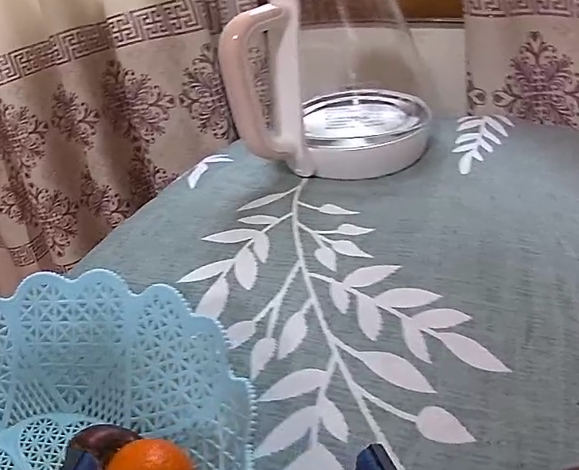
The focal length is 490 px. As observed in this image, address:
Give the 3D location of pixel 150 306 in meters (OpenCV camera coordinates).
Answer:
(-0.071, 0.035, 0.240)

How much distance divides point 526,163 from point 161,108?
0.492 metres

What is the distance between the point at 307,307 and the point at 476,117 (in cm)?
35.6

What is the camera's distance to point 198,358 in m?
0.215

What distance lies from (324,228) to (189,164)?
0.406 m

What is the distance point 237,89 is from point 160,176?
15.68 inches

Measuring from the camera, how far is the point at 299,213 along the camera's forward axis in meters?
0.383

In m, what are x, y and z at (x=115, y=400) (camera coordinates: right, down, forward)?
(-0.091, 0.085, 0.233)

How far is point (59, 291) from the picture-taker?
0.251m

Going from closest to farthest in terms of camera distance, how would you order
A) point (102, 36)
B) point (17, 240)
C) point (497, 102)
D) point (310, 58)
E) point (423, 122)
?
1. point (310, 58)
2. point (423, 122)
3. point (497, 102)
4. point (102, 36)
5. point (17, 240)

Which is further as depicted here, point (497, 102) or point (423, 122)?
point (497, 102)

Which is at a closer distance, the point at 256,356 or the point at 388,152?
the point at 256,356

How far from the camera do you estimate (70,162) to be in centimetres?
80.7

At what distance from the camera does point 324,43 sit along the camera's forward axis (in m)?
0.405

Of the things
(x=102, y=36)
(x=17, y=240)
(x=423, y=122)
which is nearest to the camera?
(x=423, y=122)

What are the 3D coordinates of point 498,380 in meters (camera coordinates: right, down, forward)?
(0.107, 0.068, 0.222)

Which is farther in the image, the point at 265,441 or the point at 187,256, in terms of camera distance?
the point at 187,256

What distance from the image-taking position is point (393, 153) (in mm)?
429

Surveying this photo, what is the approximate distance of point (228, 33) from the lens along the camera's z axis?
36.2 centimetres

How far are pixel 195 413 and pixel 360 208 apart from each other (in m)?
0.225

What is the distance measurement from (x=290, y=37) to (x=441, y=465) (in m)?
0.333

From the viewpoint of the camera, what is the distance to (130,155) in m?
0.786

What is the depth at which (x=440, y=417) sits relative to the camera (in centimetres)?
20.9
